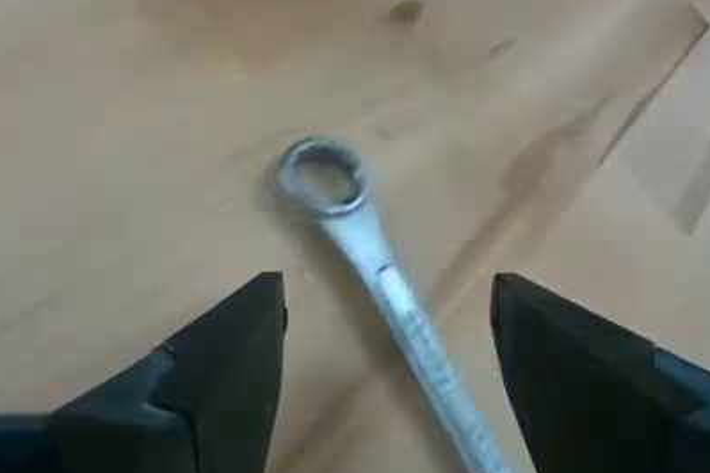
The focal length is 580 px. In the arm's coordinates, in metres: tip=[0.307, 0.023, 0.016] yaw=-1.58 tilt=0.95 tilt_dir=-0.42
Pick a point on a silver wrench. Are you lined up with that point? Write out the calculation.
Silver wrench: pixel (390, 294)
Where the gripper would land, going straight down: (319, 333)
Gap right in the picture: about 0.016 m
Gap up in the picture: about 0.010 m
Picture right, in the arm's axes = (cos(yaw), sin(yaw)) = (cos(-1.58), sin(-1.58)) = (-0.009, -1.000)
Picture up, in the arm's axes = (-sin(yaw), cos(yaw)) = (1.000, -0.009)
Move = gap right * picture right + gap up * picture up = 0.016 * (-0.009, -1.000) + 0.010 * (1.000, -0.009) = (0.010, -0.016) m
Goal = tip + move = (0.307, 0.023) + (0.010, -0.016) = (0.317, 0.007) m
Length of the move = sqrt(0.010^2 + (-0.016)^2) = 0.019 m
Lined up (within 0.02 m)? 0.019 < 0.02, so yes
